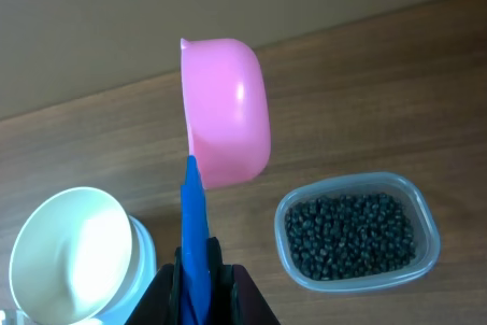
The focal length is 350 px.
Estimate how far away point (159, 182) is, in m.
0.546
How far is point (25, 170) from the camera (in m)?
0.631
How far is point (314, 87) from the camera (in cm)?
54.5
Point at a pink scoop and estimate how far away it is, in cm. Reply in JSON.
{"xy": [224, 92], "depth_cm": 13.7}
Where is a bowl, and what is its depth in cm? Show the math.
Position in the image: (374, 182)
Edge pixels: (278, 246), (432, 220)
Size in the image = √((432 - 278)² + (246 - 220)²) = 156 px
Real size ≈ 16.1 cm
Distance from the camera = focal length × real size / size in the image = 350 × 16.1 / 156 = 36.1 cm
